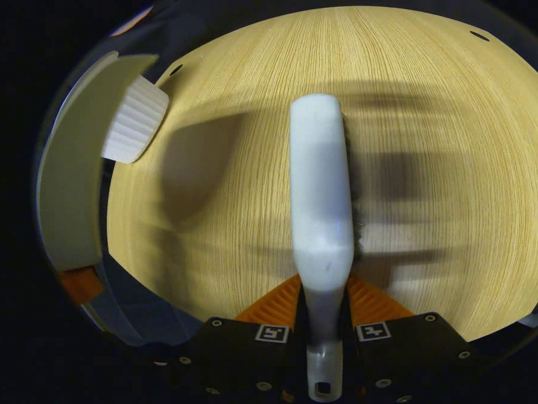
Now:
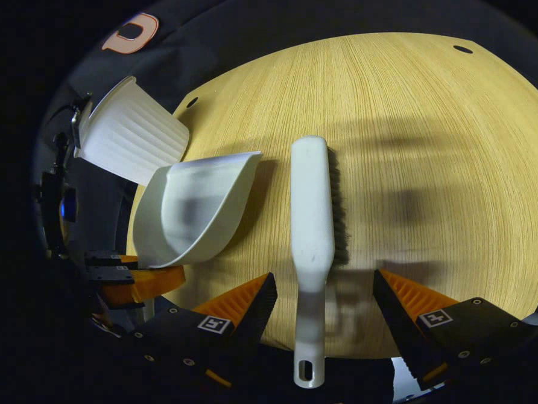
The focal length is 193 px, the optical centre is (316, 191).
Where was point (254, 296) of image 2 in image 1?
on the gripper
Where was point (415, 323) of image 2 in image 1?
on the gripper
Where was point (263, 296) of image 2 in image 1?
on the gripper
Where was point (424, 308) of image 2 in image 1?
on the gripper
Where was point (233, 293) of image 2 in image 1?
on the gripper
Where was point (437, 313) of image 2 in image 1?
on the gripper
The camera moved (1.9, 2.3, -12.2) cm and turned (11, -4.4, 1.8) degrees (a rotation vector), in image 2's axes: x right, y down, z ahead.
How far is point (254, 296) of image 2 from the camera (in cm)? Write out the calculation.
Same point in image 1: it moves with the camera, so can't triangulate
Depth ≈ 9.9 cm
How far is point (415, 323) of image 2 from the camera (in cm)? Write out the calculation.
Same point in image 1: it moves with the camera, so can't triangulate
Depth ≈ 6.5 cm
